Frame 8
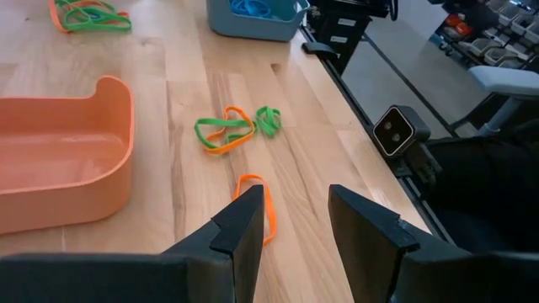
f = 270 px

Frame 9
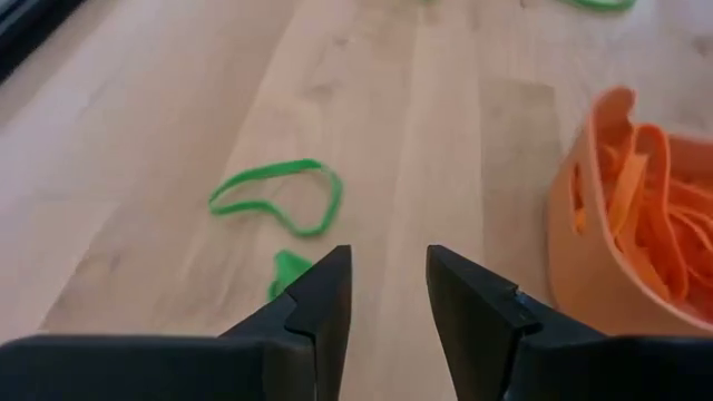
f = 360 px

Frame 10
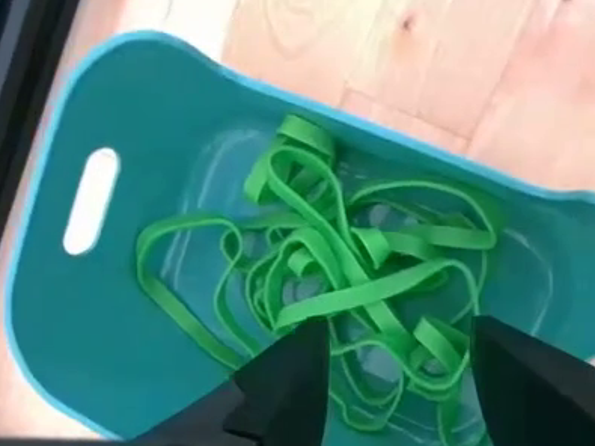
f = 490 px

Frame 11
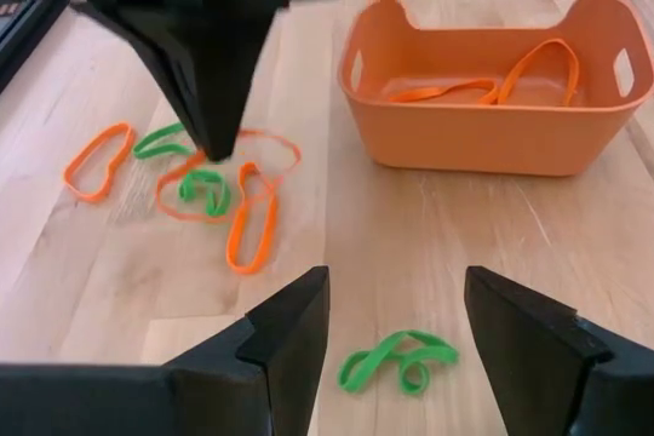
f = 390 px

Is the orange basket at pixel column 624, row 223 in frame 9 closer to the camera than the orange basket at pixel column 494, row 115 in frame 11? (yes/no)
yes
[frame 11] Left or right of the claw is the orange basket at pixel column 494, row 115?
right
